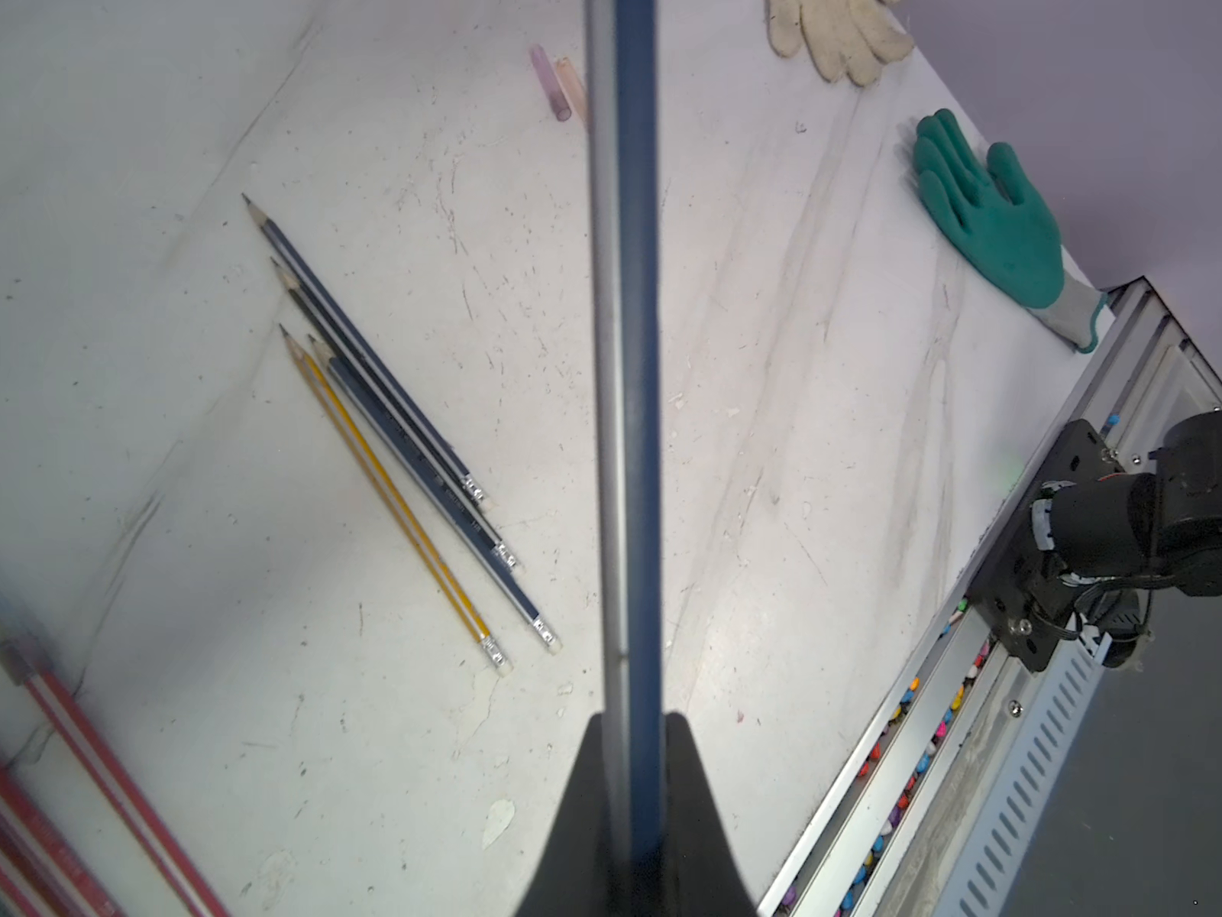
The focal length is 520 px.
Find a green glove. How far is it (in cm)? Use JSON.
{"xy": [985, 215], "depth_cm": 43.2}
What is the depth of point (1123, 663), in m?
0.389
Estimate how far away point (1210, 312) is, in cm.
50.2
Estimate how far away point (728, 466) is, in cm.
31.3
